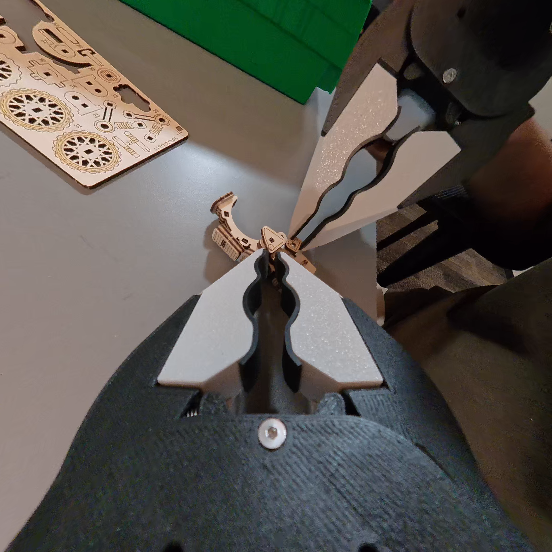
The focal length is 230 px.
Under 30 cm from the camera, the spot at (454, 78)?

yep

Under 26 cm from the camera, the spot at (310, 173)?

yep

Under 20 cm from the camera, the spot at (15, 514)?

yep

